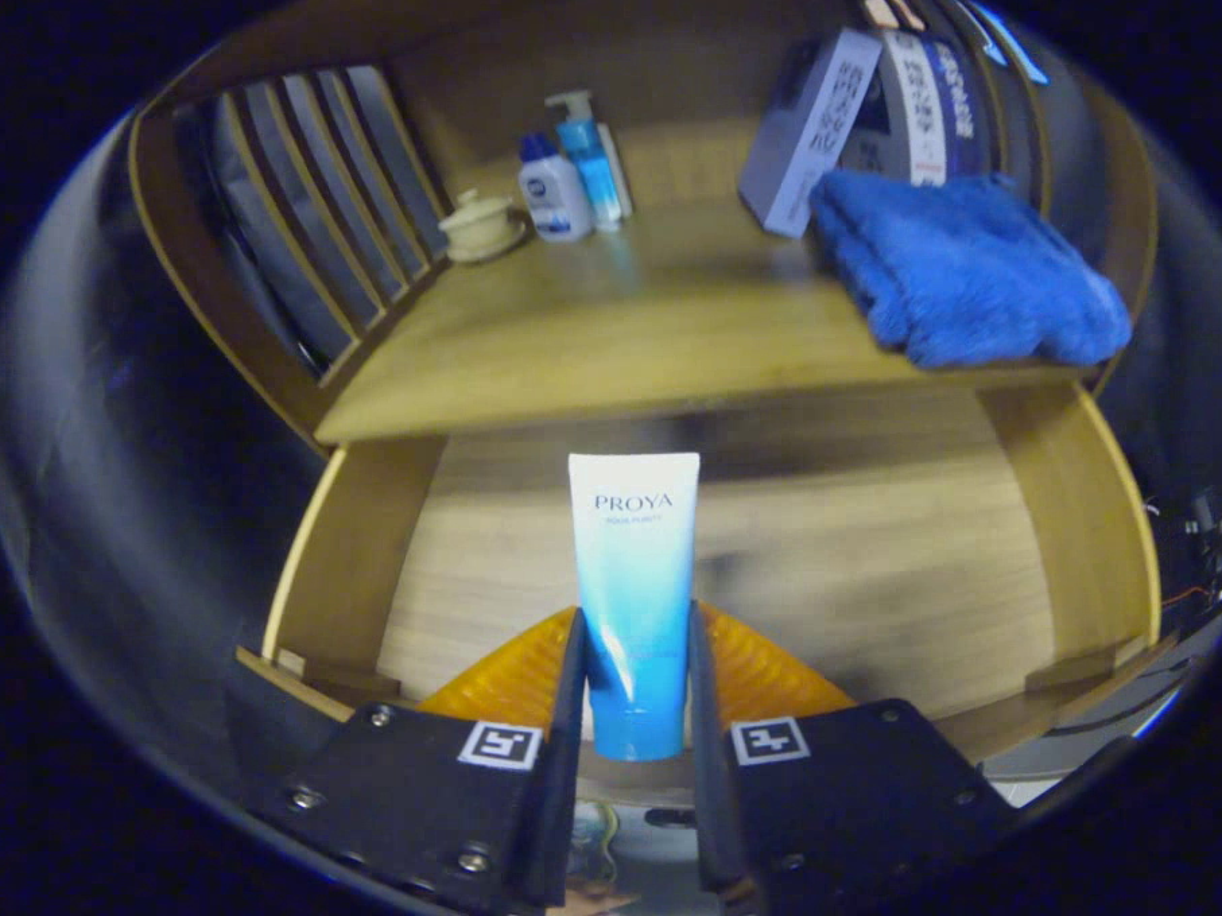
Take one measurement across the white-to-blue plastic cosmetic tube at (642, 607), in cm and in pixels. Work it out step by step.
Real size ≈ 3.3 cm
Edge pixels: (581, 608), (691, 607)
Apparent size = √((691 − 581)² + (608 − 607)²) = 110 px
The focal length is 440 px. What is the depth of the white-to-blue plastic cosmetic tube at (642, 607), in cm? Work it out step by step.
Depth = focal length × real size / apparent size = 440 × 3.3 / 110 = 13.2 cm
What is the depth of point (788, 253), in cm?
29.6
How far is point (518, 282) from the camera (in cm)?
34.7
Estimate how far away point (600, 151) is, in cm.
33.5
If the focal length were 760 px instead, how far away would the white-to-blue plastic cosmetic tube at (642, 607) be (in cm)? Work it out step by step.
Depth = focal length × real size / apparent size = 760 × 3.3 / 110 = 22.8 cm
